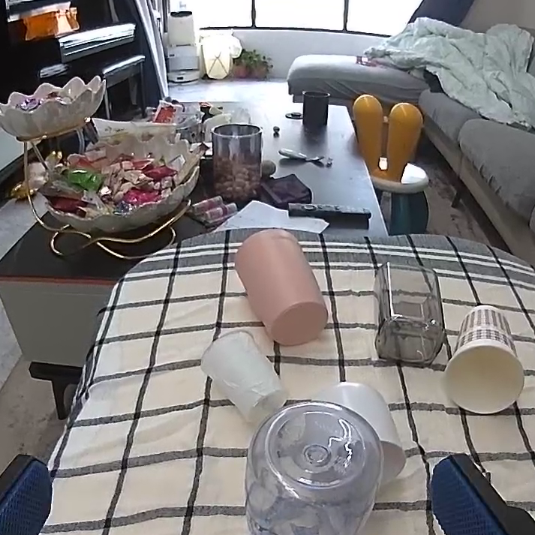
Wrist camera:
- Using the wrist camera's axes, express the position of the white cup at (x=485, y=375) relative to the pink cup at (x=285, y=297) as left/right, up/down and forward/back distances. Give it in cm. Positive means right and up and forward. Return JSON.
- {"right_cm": 16.8, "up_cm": -6.8, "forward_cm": -6.1}
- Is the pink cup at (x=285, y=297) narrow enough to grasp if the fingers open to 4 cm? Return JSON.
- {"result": false}
